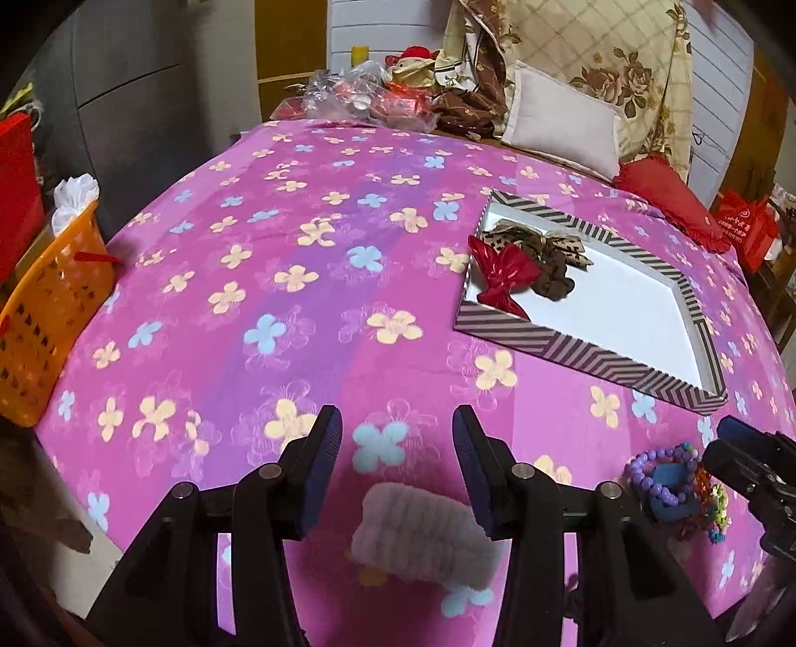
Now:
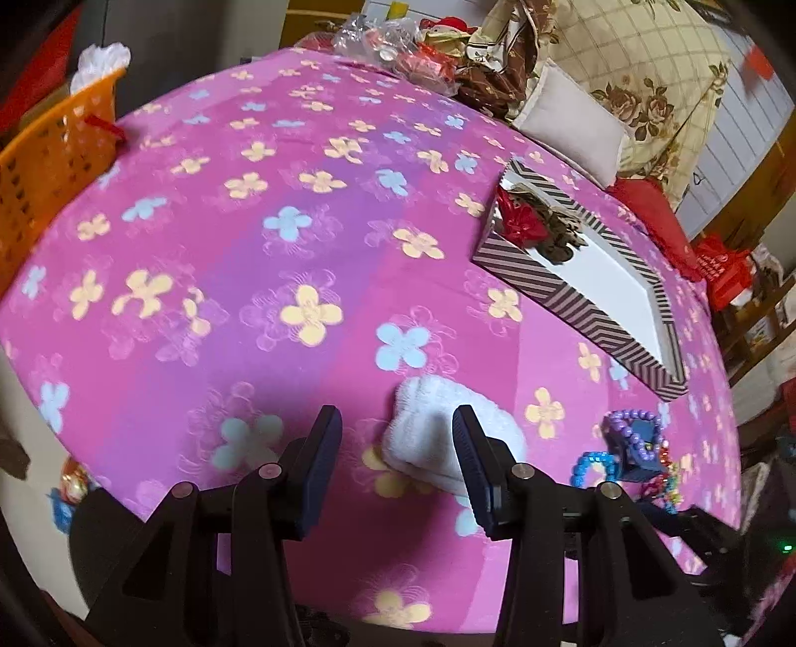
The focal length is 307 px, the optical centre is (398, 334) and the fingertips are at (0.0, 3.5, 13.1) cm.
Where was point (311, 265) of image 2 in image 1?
[288, 376]
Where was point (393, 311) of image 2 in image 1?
[369, 410]
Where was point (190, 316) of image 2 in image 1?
[192, 438]
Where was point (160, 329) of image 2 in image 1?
[171, 450]
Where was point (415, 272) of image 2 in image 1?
[391, 361]
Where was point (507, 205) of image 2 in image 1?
[484, 255]
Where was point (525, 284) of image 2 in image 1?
[516, 342]
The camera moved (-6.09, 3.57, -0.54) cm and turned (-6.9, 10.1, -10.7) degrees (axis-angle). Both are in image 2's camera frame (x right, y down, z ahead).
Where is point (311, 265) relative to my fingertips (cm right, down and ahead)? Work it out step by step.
In image 1: (288, 376)
Lens distortion: small
Without the rotation = (288, 376) rotated by (6.9, -10.1, 10.7) degrees = (220, 313)
Disparity in x = 220 − 311 = -91 px
Pixels from centre = 220 − 398 = -178 px
Depth = (focal length × move right − pixels from centre × move ahead) / disparity = (307 × (-6.09) − (-178) × (-0.54)) / (-91) = (-1869.63 − 96.12) / (-91) = -1965.75 / (-91) = 21.6 cm
Right of the camera ≈ -6.4 cm
Down from the camera ≈ -5.1 cm
From the fingertips = (right, down, depth) − fingertips = (-6.4, -5.1, 21.6) − (0.0, 3.5, 13.1) = (-6.4, -8.6, 8.5) cm
Between the fingers? no
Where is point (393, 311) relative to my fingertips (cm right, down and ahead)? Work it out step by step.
In image 1: (369, 410)
Lens distortion: small
Without the rotation = (369, 410) rotated by (6.9, -10.1, 10.7) degrees = (304, 362)
Disparity in x = 304 − 393 = -89 px
Pixels from centre = 304 − 398 = -94 px
Depth = (focal length × move right − pixels from centre × move ahead) / disparity = (307 × (-6.09) − (-94) × (-0.54)) / (-89) = (-1869.63 − 50.76) / (-89) = -1920.39 / (-89) = 21.6 cm
Right of the camera = (x − centre x) × depth / focal length = (393 − 398) × 21.6 / 307 = -0.4 cm
Down from the camera = (y − centre y) × depth / focal length = (311 − 334) × 21.6 / 307 = -1.6 cm
From the fingertips = (right, down, depth) − fingertips = (-0.4, -1.6, 21.6) − (0.0, 3.5, 13.1) = (-0.4, -5.1, 8.5) cm
Between the fingers? no
